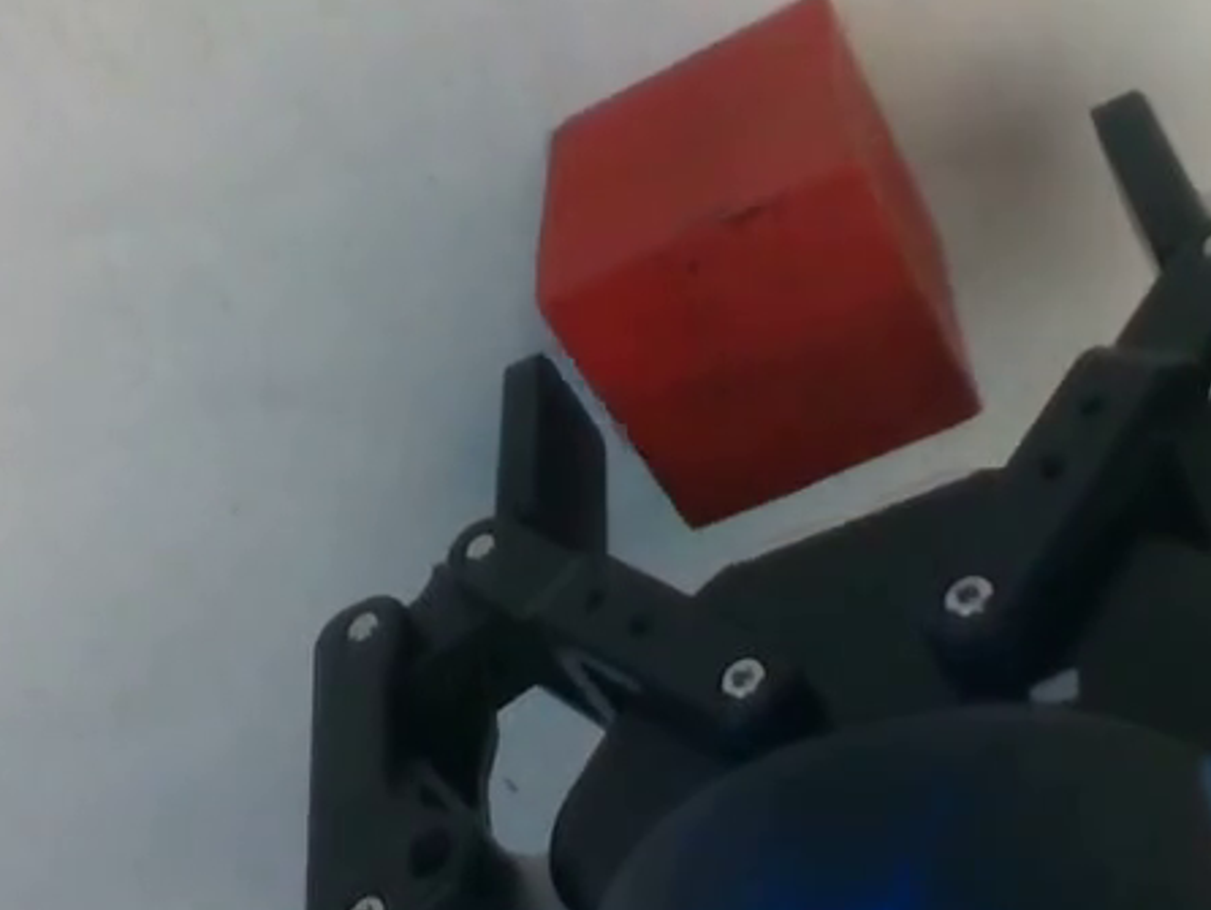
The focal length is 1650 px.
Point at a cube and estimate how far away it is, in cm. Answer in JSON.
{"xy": [750, 259], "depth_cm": 22.2}
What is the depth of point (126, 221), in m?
0.279
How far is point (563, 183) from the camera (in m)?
0.248
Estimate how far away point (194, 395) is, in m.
0.302
